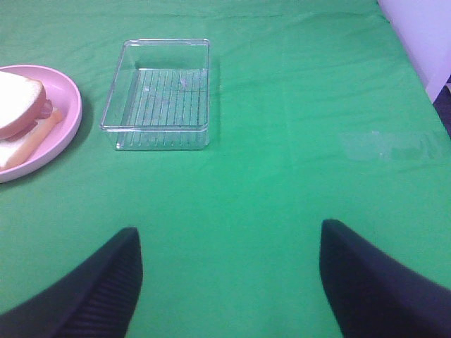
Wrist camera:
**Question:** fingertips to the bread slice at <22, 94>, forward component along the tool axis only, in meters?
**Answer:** 0.351m.

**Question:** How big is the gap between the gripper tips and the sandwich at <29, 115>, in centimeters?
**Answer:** 40.6cm.

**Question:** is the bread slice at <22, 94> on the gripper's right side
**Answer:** No.

